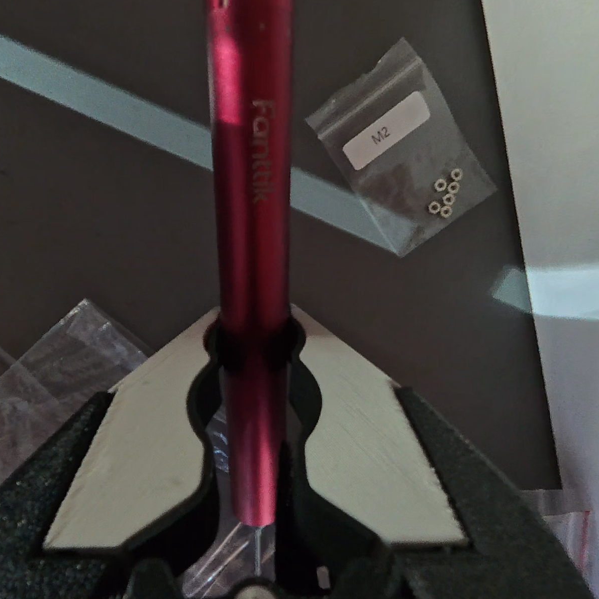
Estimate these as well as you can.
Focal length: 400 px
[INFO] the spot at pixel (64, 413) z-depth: 150 millimetres.
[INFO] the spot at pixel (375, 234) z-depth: 157 millimetres.
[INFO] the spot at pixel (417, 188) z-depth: 157 millimetres.
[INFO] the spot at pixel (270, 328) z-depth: 117 millimetres.
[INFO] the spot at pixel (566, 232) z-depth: 135 millimetres.
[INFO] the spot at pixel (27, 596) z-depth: 48 millimetres.
